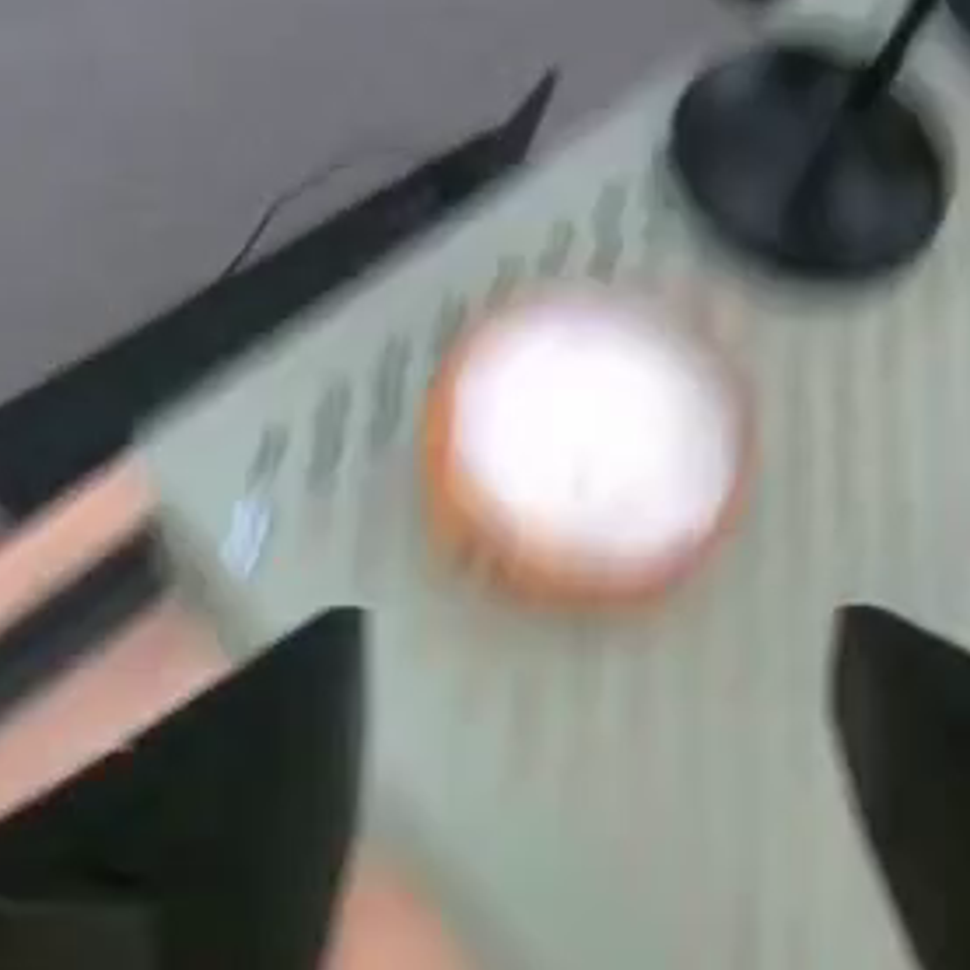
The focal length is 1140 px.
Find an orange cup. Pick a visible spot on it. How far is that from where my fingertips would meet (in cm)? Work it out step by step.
Where the fingertips would meet: pixel (610, 667), depth ≈ 11.0 cm
Orange cup: pixel (583, 456), depth ≈ 21.3 cm
Ahead = object depth − fingertip depth = 21.3 − 11.0 = 10.3 cm
Right of the fingertips ≈ 0.4 cm
Down from the fingertips ≈ -2.1 cm
Straight-line distance = √(ahead² + right² + down²) = √(10.3² + 0.4² + (-2.1)²) = 10.5 cm
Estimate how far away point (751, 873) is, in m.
0.233
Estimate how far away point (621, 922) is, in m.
0.226
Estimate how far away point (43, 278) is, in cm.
129.4
